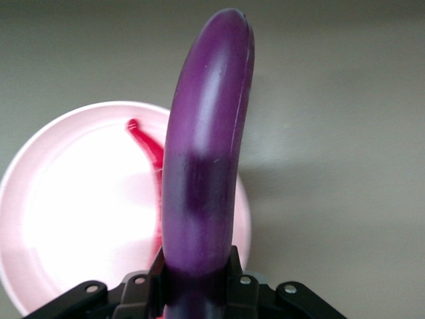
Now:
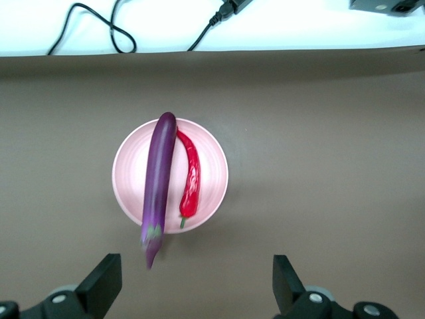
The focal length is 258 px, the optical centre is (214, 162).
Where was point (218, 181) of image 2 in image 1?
hidden
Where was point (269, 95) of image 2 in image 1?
[337, 51]
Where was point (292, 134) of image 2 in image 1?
[388, 136]
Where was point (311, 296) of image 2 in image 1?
on the gripper
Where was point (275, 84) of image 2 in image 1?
[349, 26]
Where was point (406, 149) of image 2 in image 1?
out of view
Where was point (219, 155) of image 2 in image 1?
hidden
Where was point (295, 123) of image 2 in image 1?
[395, 111]
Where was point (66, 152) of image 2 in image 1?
out of view
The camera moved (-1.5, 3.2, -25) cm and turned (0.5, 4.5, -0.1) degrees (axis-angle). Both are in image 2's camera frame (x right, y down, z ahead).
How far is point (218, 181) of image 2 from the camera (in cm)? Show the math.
Match in image 1: hidden, so can't triangulate
Depth by eye ≈ 45.4 cm
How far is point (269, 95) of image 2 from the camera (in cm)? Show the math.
Match in image 1: (337, 51)
Lens distortion: small
Without the rotation = (337, 51) rotated by (-0.5, -4.5, 0.1) degrees = (313, 57)
Shift in x = 313 - 269 = 44 px
Pixels from centre = 313 - 214 = 99 px
Depth = (focal length · move right - pixels from centre · move ahead) / shift = (258 · (-1.5) - 99 · (-25)) / 44 = (-387 - (-2475)) / 44 = 2088 / 44 = 47.5 cm
